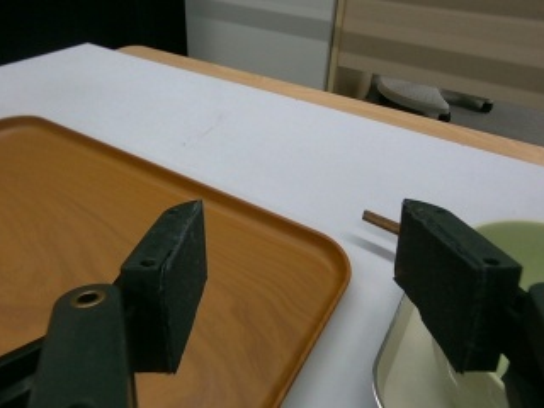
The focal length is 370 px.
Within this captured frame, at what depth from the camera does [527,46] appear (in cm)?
111.7

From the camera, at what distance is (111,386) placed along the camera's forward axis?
4.6 centimetres

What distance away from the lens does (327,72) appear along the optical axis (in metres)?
1.479

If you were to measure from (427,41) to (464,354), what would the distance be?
140.8 centimetres

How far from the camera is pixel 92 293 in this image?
0.065 meters

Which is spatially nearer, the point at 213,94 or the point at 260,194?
the point at 260,194

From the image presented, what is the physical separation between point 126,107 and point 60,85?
12.0cm

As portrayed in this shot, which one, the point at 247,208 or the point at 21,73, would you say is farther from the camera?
the point at 21,73

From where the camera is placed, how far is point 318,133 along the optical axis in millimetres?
398

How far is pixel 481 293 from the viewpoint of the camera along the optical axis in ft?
0.225

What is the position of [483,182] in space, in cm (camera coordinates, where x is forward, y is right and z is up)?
(33.5, 19.3, 1.9)

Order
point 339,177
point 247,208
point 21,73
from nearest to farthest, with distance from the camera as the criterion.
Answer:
1. point 247,208
2. point 339,177
3. point 21,73

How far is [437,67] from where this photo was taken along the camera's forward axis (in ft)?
4.211

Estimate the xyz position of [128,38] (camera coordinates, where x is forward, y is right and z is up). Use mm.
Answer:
(1384, -542, 626)

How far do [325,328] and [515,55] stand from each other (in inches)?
51.14

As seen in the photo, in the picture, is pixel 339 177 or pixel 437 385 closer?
pixel 437 385

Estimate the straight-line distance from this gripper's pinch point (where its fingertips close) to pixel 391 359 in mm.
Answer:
125

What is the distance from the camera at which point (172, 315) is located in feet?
0.231

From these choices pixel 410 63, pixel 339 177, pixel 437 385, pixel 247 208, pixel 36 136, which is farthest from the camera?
pixel 410 63

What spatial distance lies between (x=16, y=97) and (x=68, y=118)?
0.099 m

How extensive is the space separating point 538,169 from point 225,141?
0.308 metres

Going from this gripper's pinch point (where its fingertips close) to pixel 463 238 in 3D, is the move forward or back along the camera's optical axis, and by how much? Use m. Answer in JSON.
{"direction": "back", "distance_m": 0.034}

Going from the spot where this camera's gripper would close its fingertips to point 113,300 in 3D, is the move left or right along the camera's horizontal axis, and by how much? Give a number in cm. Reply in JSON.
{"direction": "left", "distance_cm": 3.6}

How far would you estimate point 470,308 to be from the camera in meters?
0.071

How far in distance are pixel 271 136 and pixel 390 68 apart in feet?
3.814

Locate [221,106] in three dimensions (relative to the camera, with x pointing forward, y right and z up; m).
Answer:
(0.444, -0.060, 0.118)

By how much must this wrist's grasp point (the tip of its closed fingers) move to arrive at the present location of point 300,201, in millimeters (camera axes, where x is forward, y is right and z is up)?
(191, 14, 9)
